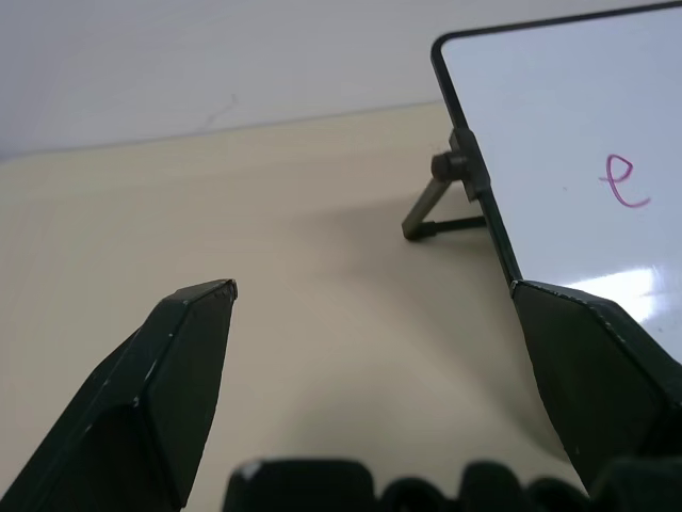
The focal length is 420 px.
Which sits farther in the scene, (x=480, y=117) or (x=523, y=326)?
(x=480, y=117)

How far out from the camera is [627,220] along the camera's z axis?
16.7 centimetres

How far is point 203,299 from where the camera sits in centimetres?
8.1

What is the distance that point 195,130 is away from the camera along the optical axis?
0.385 meters

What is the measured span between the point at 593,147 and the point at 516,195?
4.3 centimetres

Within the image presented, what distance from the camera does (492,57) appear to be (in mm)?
195

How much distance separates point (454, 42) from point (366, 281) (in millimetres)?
138

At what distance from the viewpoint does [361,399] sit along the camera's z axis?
0.217 m

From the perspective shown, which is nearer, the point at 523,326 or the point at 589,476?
the point at 589,476

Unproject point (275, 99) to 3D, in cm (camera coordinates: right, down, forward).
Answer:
(-5.9, -14.2, 37.8)

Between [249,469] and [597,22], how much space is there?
24.6cm

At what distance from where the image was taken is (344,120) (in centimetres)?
36.0

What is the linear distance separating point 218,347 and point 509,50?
7.48 inches

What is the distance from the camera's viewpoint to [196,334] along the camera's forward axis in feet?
0.251

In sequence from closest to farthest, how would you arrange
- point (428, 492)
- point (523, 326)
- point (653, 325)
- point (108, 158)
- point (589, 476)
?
point (428, 492)
point (589, 476)
point (523, 326)
point (653, 325)
point (108, 158)

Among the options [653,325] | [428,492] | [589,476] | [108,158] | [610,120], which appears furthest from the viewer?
[108,158]

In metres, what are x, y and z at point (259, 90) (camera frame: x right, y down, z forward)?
(-0.072, -0.149, 0.373)

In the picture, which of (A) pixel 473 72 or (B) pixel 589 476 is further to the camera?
(A) pixel 473 72

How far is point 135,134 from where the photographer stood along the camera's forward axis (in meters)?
0.384

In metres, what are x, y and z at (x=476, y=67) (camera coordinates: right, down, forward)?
(0.063, -0.088, 0.193)

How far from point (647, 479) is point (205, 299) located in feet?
0.240

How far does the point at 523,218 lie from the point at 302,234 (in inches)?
6.01

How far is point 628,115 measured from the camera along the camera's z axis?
0.604 ft
